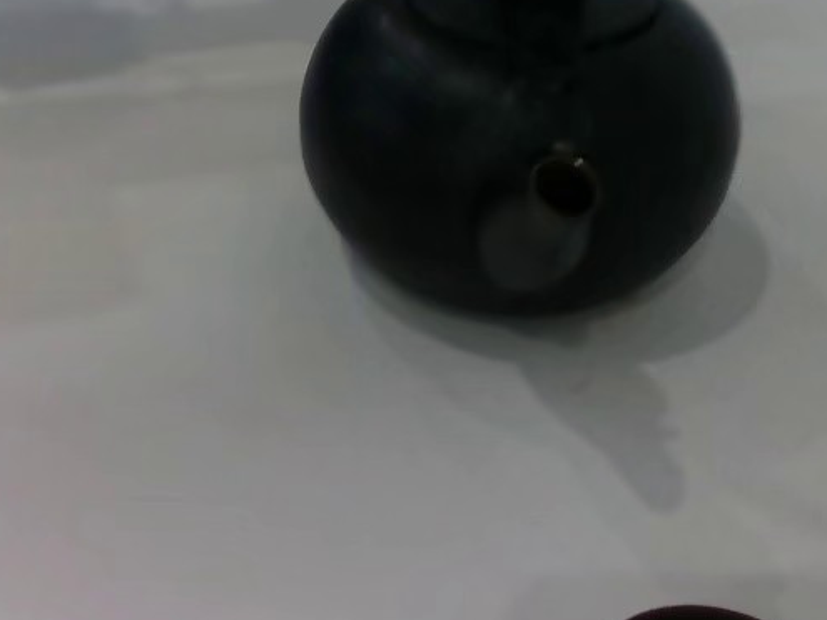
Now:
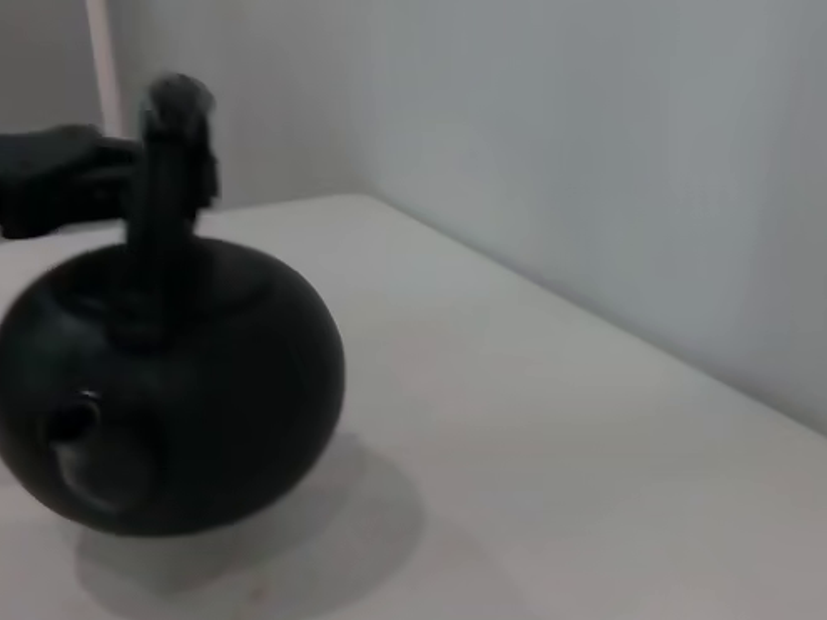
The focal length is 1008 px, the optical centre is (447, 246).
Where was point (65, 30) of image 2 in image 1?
out of view
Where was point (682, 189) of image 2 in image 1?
out of view
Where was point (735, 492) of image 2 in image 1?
out of view
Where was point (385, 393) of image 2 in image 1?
[771, 81]
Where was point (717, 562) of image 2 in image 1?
out of view
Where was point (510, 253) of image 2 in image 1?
out of view
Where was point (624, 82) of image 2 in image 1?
out of view
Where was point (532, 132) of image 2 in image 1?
out of view
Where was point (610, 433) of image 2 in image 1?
out of view
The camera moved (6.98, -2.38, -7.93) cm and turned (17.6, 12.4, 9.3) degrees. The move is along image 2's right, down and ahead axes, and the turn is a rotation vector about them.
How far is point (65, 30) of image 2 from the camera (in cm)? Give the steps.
In image 1: out of view, so can't triangulate
Estimated depth ≈ 118.2 cm
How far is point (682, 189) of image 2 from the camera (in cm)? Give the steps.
In image 1: out of view, so can't triangulate
Estimated depth ≈ 53.3 cm
